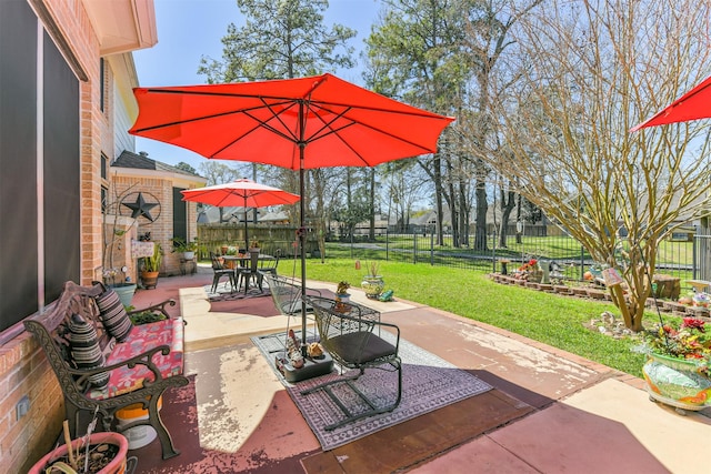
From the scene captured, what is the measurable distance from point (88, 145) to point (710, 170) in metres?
7.36

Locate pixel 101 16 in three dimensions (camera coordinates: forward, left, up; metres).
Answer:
(3.71, 2.87, 2.50)

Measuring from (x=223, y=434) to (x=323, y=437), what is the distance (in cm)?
74

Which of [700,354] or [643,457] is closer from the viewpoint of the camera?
[643,457]

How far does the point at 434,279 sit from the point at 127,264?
24.9ft

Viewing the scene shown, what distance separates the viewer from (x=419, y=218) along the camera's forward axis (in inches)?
2470

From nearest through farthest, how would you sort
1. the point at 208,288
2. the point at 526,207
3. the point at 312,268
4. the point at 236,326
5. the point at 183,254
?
the point at 236,326 → the point at 208,288 → the point at 183,254 → the point at 312,268 → the point at 526,207

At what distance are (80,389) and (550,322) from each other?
562 cm

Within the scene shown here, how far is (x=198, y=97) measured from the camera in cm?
262

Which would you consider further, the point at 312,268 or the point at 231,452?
the point at 312,268

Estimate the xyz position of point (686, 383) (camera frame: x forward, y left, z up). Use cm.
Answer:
(258, -261, -116)

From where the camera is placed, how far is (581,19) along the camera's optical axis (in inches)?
174

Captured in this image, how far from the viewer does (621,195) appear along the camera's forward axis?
179 inches

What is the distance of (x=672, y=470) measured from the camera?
2045mm

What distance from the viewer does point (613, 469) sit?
6.78 feet

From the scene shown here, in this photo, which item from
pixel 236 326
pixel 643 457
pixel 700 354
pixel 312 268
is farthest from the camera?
pixel 312 268

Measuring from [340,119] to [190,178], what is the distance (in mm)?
8489

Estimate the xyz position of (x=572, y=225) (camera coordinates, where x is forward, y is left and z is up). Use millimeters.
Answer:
(4934, -3273, 167)

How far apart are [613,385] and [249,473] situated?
325 centimetres

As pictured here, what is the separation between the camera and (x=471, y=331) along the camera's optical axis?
4668 mm

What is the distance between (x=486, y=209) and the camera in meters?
20.5

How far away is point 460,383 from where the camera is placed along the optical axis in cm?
314
